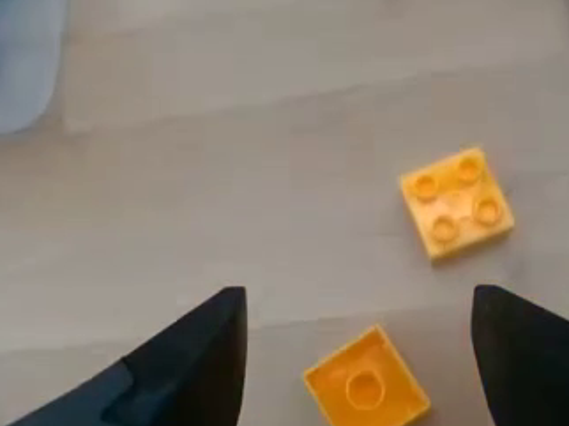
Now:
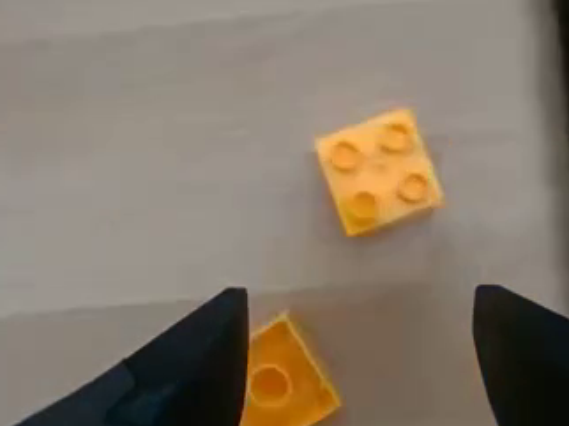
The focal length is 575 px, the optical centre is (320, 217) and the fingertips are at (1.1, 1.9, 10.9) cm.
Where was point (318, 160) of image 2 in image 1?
[402, 192]
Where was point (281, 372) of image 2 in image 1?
[375, 378]
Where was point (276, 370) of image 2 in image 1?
[370, 376]
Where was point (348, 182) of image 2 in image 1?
[429, 210]
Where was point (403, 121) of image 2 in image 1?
[474, 157]
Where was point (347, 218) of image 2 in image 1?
[429, 241]
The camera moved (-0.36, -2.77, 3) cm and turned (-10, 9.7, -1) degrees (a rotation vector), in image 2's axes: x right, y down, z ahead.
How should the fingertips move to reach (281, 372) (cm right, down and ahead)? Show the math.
Same point in image 1: (375, 378)
Lens distortion: small
Corrected for the turn = (375, 378) rotated by (10, -9.7, 1) degrees = (275, 274)
Parallax in y = 274 - 372 = -98 px
Pixels from centre = 274 - 217 = 57 px
Depth = (focal length · move down - pixels from centre · move ahead) / parallax = (575 · (-2.77) - 57 · 3) / (-98) = (-1592.75 - 171) / (-98) = -1763.75 / (-98) = 18.0 cm
Right of the camera = (x - centre x) · depth / focal length = (281 - 320) · 18.0 / 575 = -1.2 cm
Down from the camera = (y - centre y) · depth / focal length = (372 - 217) · 18.0 / 575 = 4.9 cm
Offset = (right, down, depth) - fingertips = (-1.2, 4.9, 18.0) - (1.1, 1.9, 10.9) = (-2.3, 3.0, 7.1) cm
Between the fingers? no
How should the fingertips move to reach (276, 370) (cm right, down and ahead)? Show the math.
Same point in image 1: (370, 376)
Lens distortion: small
Corrected for the turn = (370, 376) rotated by (10, -9.7, 1) degrees = (270, 272)
Parallax in y = 272 - 370 = -98 px
Pixels from centre = 272 - 217 = 55 px
Depth = (focal length · move down - pixels from centre · move ahead) / parallax = (575 · (-2.77) - 55 · 3) / (-98) = (-1592.75 - 165) / (-98) = -1757.75 / (-98) = 17.9 cm
Right of the camera = (x - centre x) · depth / focal length = (276 - 320) · 17.9 / 575 = -1.4 cm
Down from the camera = (y - centre y) · depth / focal length = (370 - 217) · 17.9 / 575 = 4.8 cm
Offset = (right, down, depth) - fingertips = (-1.4, 4.8, 17.9) - (1.1, 1.9, 10.9) = (-2.5, 2.9, 7.0) cm
Between the fingers? no
